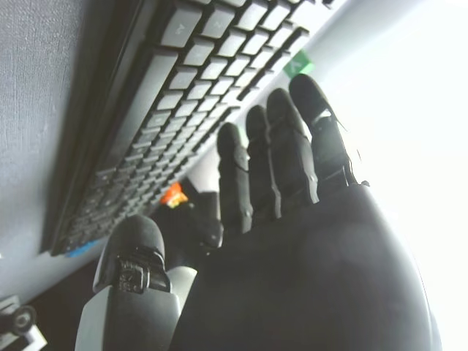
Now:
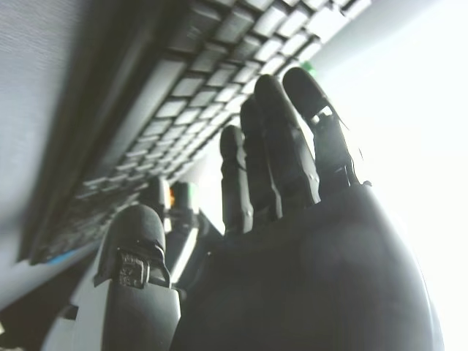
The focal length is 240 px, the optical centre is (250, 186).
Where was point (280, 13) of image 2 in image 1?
[261, 8]
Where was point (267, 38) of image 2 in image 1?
[252, 32]
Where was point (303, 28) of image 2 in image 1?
[287, 21]
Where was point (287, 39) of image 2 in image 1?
[272, 32]
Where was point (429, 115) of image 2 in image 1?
[431, 103]
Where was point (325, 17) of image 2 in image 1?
[308, 10]
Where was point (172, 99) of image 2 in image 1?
[170, 93]
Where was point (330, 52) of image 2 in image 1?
[329, 46]
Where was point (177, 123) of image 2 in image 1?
[177, 115]
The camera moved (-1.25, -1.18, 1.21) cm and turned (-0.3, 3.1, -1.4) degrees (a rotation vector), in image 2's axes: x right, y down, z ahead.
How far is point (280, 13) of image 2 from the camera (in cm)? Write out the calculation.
Same point in image 1: (261, 8)
Lens distortion: small
Corrected for the turn = (261, 8) rotated by (0.3, -3.1, 1.4) degrees = (252, 6)
Shift in x = 252 - 280 = -28 px
Pixels from centre = 252 - 250 = 2 px
Depth = (focal length * move right - pixels from centre * move ahead) / shift = (240 * (-1.25) - 2 * 1.21) / (-28) = (-300 - 2.42) / (-28) = -302.42 / (-28) = 10.8 cm
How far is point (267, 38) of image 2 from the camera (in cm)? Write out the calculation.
Same point in image 1: (252, 32)
Lens distortion: small
Corrected for the turn = (252, 32) rotated by (0.3, -3.1, 1.4) degrees = (243, 30)
Shift in x = 243 - 267 = -24 px
Pixels from centre = 243 - 250 = -7 px
Depth = (focal length * move right - pixels from centre * move ahead) / shift = (240 * (-1.25) - (-7) * 1.21) / (-24) = (-300 - (-8.47)) / (-24) = -291.53 / (-24) = 12.1 cm
